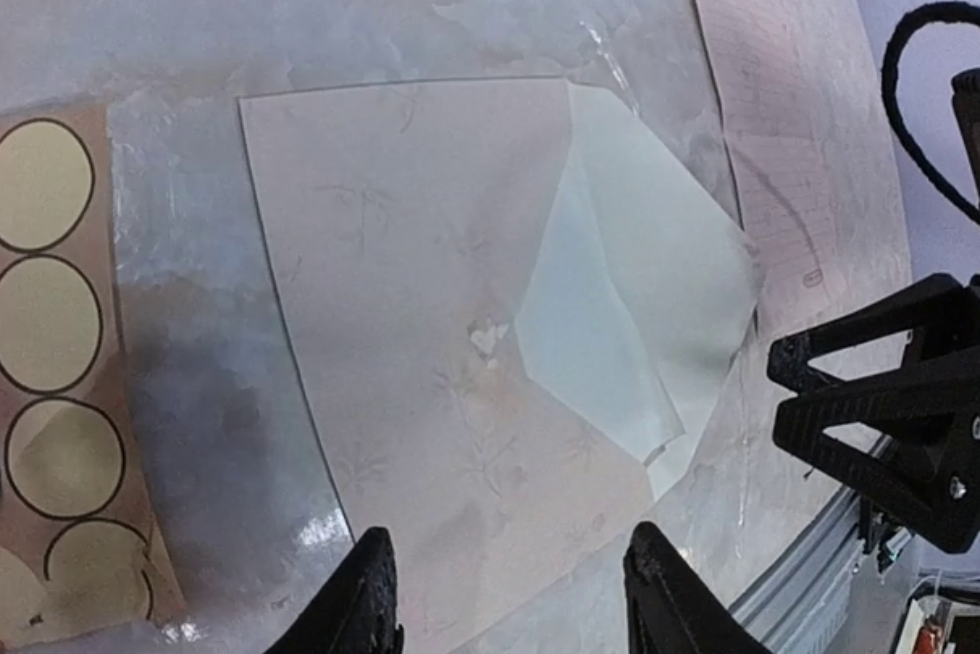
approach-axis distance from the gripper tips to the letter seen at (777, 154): 23 cm.
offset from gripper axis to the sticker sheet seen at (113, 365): Left by 8 cm, then up by 3 cm.
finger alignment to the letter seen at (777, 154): Right by 16 cm, then up by 1 cm.
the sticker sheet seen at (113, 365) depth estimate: 9 cm.
